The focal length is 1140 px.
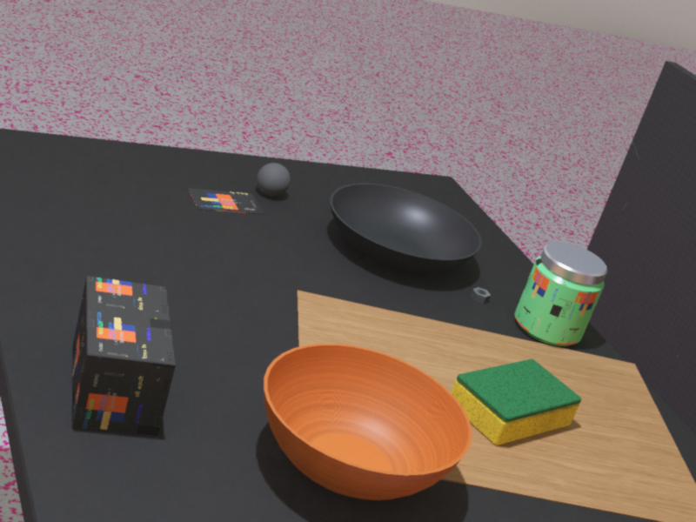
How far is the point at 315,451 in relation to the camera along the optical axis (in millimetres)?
898

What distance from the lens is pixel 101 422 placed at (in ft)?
3.102

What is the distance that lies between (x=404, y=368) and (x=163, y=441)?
23.1 cm

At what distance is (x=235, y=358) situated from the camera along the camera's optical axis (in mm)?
1103

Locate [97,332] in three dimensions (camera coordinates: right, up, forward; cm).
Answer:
(-20.6, -5.9, 94.1)

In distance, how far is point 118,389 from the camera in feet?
3.060

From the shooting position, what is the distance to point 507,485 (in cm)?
104.0

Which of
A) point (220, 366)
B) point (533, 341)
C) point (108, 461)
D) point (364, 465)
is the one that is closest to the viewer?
point (108, 461)

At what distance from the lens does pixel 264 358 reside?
111.8 centimetres

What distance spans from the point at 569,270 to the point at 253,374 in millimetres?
392

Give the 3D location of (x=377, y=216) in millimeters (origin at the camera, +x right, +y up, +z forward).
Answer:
(37, 57, 1463)

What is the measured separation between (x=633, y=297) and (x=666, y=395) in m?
0.167

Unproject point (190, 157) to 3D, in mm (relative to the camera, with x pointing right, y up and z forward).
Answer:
(-207, 135, 1496)

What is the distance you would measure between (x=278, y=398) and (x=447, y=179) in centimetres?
75.8

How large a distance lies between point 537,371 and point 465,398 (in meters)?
0.100

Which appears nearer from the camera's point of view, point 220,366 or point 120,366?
point 120,366

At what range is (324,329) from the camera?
1.197 m

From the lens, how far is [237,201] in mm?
1416

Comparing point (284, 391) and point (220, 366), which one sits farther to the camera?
point (220, 366)

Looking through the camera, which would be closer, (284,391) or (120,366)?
(120,366)

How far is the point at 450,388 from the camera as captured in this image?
45.76 inches

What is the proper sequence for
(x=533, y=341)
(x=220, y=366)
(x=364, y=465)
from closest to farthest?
(x=364, y=465), (x=220, y=366), (x=533, y=341)

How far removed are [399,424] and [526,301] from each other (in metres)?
0.327
